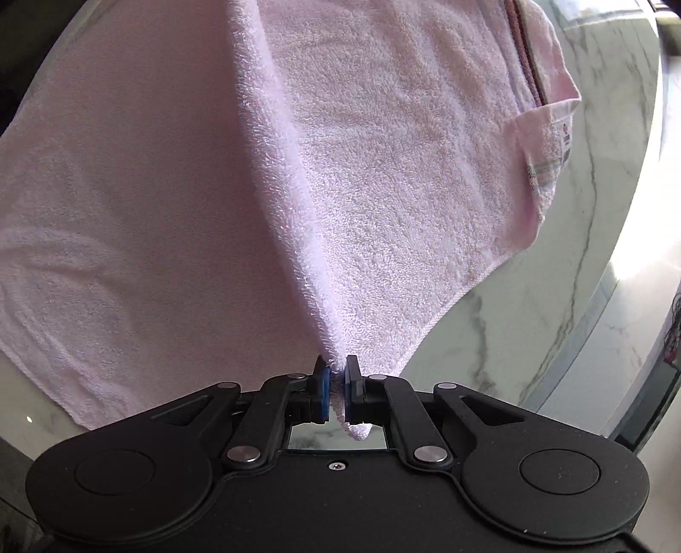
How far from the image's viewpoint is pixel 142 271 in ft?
0.36

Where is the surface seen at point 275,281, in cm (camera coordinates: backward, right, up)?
(-12.9, -2.6, 0.3)

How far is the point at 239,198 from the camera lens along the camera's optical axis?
0.11m

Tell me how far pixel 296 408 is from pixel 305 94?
0.329 ft

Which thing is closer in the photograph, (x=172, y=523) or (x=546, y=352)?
(x=172, y=523)

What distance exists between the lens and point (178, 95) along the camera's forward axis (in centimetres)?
9.2

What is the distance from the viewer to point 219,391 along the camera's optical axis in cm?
8.1

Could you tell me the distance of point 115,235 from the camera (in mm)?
103

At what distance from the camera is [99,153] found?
0.295 feet

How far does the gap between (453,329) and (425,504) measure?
13.0 cm

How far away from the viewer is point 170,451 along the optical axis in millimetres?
51

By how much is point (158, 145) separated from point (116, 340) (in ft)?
0.28

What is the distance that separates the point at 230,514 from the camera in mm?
39

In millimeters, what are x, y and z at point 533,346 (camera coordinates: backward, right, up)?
(-193, 137, -42)

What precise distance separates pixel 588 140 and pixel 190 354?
0.27 m

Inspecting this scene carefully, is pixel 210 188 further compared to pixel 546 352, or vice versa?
pixel 546 352

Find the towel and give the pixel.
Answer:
[404,170]

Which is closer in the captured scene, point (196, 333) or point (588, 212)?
point (196, 333)
